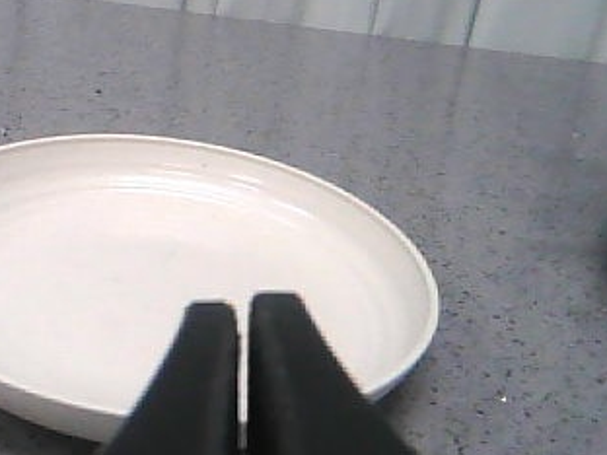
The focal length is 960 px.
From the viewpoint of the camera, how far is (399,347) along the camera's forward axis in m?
0.339

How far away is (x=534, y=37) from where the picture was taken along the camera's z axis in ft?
2.720

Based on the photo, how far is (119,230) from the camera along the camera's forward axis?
0.395 m

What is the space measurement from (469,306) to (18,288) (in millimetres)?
184

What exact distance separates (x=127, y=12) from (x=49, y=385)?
488mm

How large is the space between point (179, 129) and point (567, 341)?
0.241 metres

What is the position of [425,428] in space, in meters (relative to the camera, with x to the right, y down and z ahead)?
(0.040, 0.066, 0.334)

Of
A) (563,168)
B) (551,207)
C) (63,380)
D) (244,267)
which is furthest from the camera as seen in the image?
(563,168)

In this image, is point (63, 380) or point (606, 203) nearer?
point (63, 380)

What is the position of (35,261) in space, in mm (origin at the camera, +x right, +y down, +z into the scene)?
(-101, 13, 363)

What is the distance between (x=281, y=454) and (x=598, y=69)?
79.4cm

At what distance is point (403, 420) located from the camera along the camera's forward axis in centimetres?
33.5

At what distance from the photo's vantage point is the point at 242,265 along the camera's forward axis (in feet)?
1.284

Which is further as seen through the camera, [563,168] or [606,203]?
[563,168]

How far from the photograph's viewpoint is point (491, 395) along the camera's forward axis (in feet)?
1.177

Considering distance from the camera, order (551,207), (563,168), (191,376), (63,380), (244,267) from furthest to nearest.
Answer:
(563,168) → (551,207) → (244,267) → (63,380) → (191,376)

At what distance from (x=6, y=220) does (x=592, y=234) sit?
0.952ft

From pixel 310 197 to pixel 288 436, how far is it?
34.0cm

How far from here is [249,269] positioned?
38.9cm

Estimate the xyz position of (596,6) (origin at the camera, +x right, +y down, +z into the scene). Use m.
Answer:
(0.246, -0.187, 0.822)

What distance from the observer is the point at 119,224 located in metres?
0.399

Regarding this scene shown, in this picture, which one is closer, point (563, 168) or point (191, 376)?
point (191, 376)

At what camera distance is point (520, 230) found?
494 millimetres
